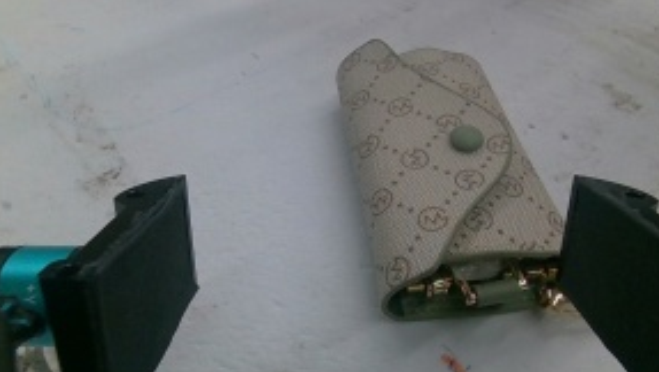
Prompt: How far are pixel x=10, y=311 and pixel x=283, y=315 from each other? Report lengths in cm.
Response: 8.5 cm.

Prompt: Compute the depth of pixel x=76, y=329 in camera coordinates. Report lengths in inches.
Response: 2.7 in.

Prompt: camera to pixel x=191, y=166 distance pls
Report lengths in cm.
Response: 18.9 cm.

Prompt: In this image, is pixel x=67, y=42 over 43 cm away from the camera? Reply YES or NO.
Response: NO.

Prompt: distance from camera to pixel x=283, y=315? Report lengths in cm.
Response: 14.6 cm.

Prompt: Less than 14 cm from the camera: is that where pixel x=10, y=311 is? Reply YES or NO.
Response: YES.

